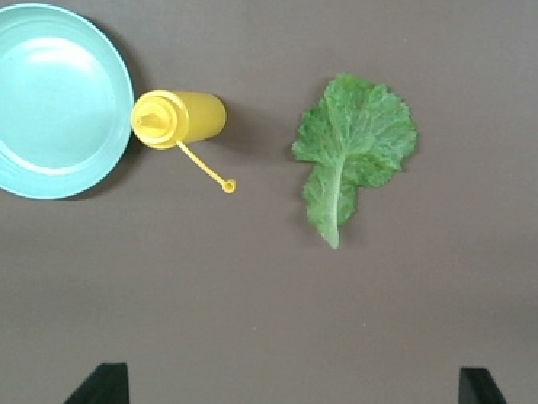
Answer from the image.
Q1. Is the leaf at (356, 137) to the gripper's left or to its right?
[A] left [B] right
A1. B

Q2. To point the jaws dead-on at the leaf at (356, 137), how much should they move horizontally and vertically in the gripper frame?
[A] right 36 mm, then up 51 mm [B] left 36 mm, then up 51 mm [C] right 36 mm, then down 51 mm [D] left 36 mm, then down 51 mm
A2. A

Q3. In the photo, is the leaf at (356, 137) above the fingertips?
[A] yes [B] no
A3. A

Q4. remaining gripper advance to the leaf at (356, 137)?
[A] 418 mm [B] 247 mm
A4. A

